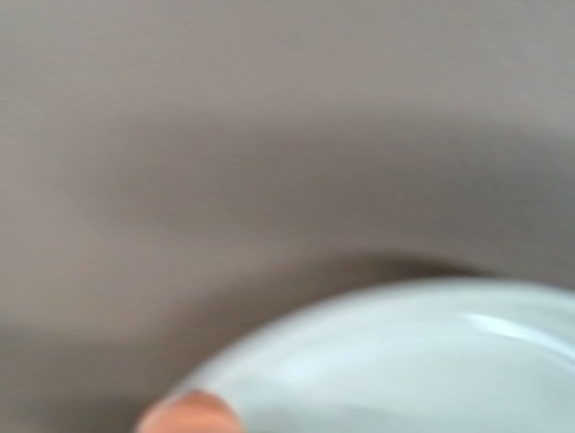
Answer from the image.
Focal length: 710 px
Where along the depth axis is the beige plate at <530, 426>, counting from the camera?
21.0 centimetres

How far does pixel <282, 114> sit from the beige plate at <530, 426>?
11.6 centimetres

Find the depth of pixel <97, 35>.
17.5 centimetres

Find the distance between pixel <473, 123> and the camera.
19.1 centimetres

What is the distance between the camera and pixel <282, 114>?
18.5 centimetres

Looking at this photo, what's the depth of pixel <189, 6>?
17.6 centimetres

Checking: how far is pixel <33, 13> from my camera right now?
17.2 centimetres

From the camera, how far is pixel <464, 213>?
19.7 centimetres

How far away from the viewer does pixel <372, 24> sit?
18.2 centimetres

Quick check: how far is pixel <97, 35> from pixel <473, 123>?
9.9 centimetres

